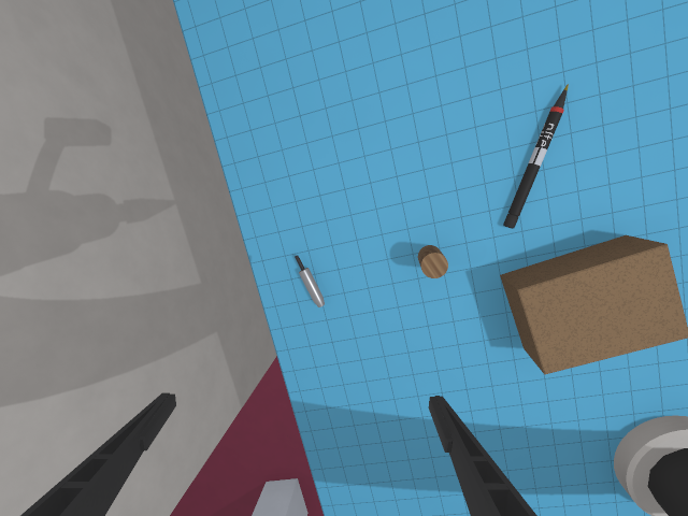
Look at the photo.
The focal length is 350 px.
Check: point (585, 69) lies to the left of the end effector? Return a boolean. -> False
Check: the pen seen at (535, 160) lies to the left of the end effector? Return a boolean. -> False
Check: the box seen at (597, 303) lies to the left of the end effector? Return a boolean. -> False
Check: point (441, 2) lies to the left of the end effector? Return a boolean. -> False
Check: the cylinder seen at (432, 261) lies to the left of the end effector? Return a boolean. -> False
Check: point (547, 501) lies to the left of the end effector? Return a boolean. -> False
